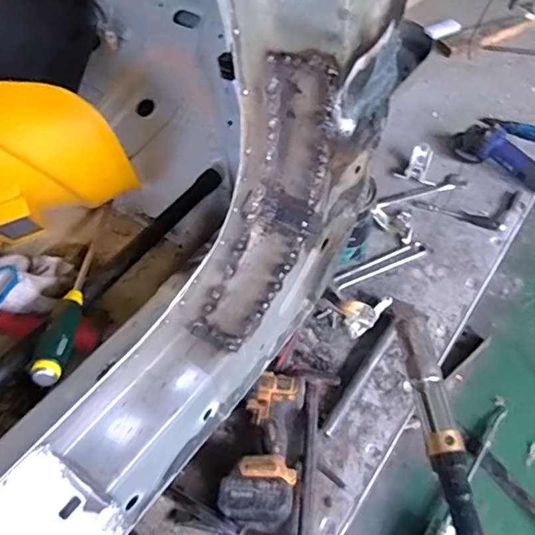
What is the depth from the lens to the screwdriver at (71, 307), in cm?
64.4
